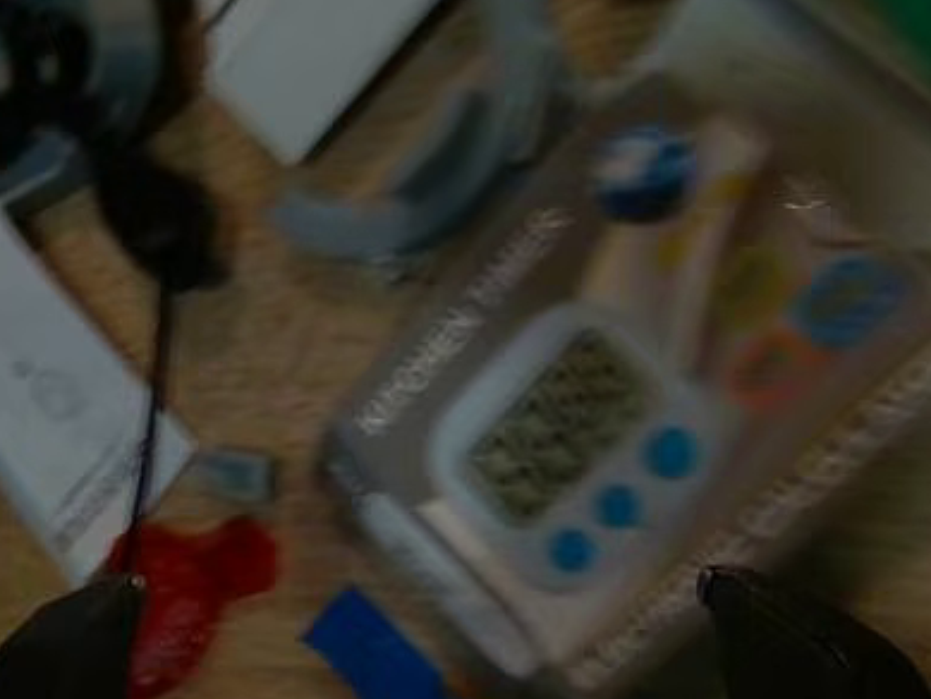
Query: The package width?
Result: 78mm
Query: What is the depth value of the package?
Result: 129mm
